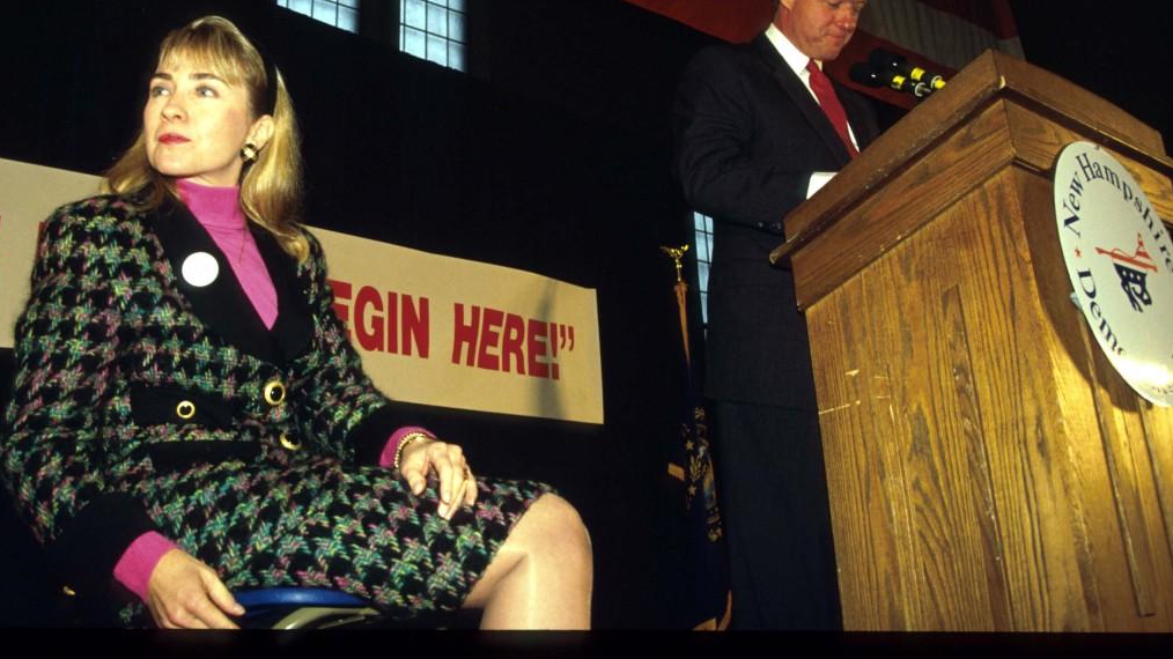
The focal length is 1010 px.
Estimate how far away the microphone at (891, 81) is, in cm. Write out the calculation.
Opposite edges: (851, 66), (942, 87)
Real span across the view ≈ 16.2 cm
Apparent span = √((942 - 851)² + (87 - 66)²) = 93 px
Distance from the camera = focal length × real span / apparent span = 1010 × 16.2 / 93 = 175.9 cm
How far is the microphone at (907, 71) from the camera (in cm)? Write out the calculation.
Opposite edges: (867, 63), (945, 86)
Real span across the view ≈ 13.7 cm
Apparent span = √((945 - 867)² + (86 - 63)²) = 81 px
Distance from the camera = focal length × real span / apparent span = 1010 × 13.7 / 81 = 170.8 cm
